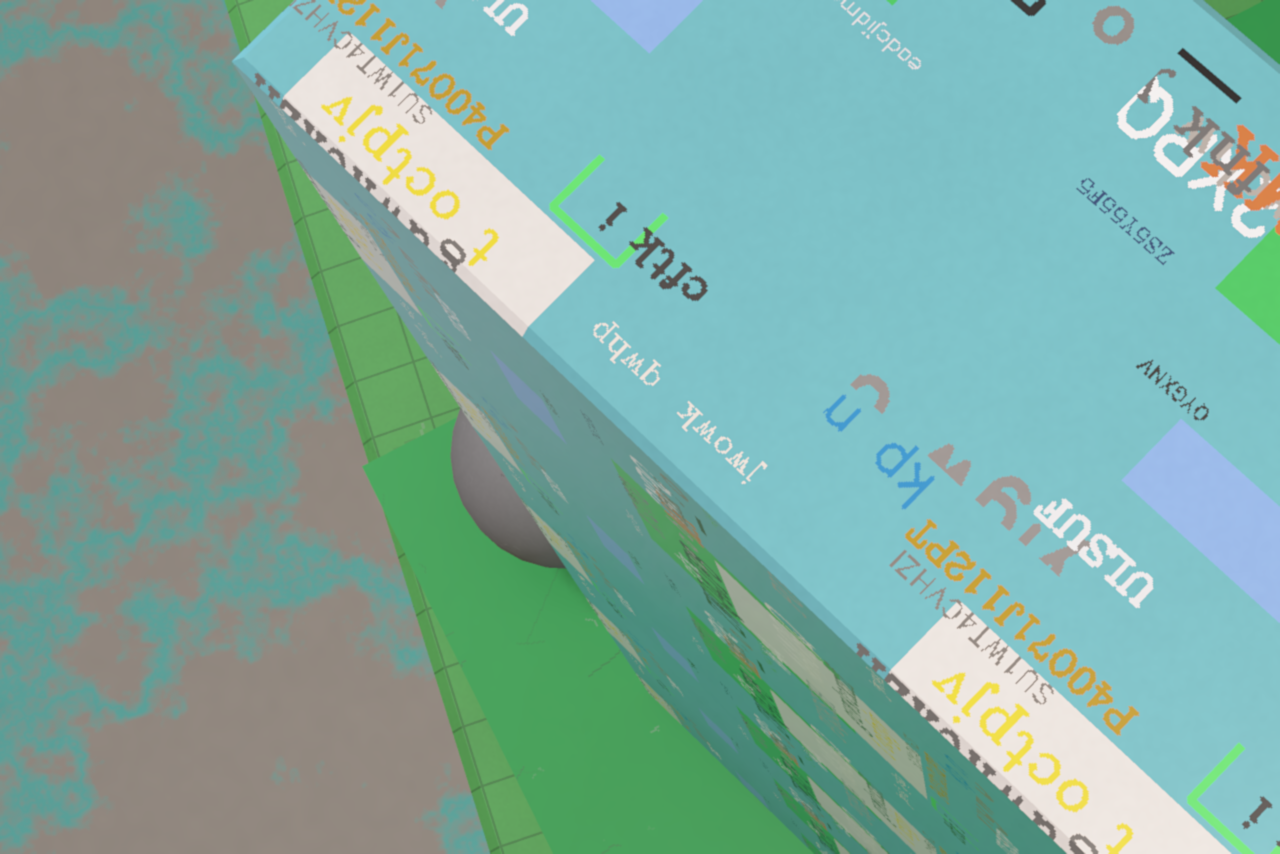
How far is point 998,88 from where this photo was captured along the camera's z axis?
23.9 centimetres

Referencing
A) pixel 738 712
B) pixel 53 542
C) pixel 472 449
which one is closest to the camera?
pixel 738 712

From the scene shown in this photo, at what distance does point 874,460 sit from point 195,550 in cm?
133.2

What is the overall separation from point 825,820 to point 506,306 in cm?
20.1

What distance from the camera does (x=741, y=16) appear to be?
242mm

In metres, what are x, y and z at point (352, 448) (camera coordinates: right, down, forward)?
(-0.139, 0.010, 1.546)

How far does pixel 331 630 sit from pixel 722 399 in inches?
51.32

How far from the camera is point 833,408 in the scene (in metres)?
0.234

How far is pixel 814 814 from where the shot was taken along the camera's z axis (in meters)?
0.436

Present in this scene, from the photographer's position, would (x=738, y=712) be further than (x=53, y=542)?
No

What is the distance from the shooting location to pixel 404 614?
1524 mm

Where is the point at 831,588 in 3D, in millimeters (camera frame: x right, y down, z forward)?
(14, 12, 231)

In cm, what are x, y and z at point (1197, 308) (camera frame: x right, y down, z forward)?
(4.1, -0.9, 23.3)

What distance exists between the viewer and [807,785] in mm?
398

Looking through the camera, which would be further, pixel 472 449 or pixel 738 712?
pixel 472 449

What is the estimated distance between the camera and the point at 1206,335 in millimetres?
232

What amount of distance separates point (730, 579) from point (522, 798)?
28.5cm

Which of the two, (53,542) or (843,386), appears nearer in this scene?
(843,386)

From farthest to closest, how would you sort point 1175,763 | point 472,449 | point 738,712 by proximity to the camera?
point 472,449
point 738,712
point 1175,763

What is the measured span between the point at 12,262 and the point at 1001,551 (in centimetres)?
140.3

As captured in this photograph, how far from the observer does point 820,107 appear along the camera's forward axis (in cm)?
24.0

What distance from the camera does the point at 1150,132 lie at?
0.236m

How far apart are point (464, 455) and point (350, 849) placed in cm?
100.2
